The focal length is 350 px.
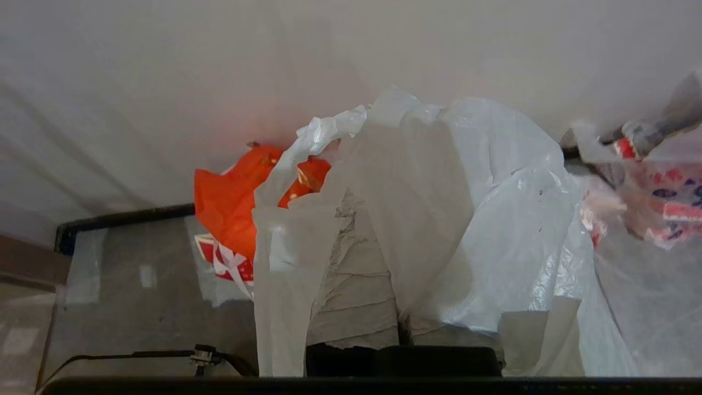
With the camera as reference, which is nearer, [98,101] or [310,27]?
[310,27]

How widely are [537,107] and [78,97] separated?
0.763 meters

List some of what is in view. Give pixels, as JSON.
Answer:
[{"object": "trash bag", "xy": [483, 208]}]

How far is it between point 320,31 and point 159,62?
21.6cm

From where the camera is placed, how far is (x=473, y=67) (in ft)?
1.812

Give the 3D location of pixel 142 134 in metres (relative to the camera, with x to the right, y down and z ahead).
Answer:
(-0.353, -0.107, 0.595)

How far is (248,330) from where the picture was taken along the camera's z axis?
30.22 inches

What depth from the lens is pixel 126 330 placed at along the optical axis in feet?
2.566

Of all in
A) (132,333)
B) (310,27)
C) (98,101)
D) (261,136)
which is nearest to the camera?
(310,27)

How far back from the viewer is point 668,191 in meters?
0.683

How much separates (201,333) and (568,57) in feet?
2.869

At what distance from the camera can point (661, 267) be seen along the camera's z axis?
30.04 inches

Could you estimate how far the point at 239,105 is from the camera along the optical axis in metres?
0.561

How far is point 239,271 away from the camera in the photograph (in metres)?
0.622

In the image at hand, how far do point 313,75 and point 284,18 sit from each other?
10.1 cm

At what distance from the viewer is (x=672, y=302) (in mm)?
733

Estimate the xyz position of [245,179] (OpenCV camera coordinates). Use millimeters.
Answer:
(-175, -32, 579)
